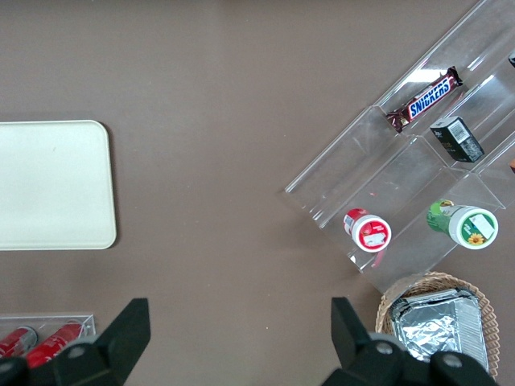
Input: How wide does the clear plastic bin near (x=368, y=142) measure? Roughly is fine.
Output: Looks like 99 mm.
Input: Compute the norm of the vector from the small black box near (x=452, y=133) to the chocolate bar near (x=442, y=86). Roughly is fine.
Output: I get 99 mm.
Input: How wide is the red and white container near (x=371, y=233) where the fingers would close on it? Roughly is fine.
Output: 46 mm or so.
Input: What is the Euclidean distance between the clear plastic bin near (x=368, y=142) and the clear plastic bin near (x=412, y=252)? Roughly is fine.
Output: Roughly 220 mm in a straight line.
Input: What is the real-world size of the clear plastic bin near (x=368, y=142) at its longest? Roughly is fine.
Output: I'd say 222 mm.
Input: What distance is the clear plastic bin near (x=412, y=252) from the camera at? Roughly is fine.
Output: 594 mm from the camera.
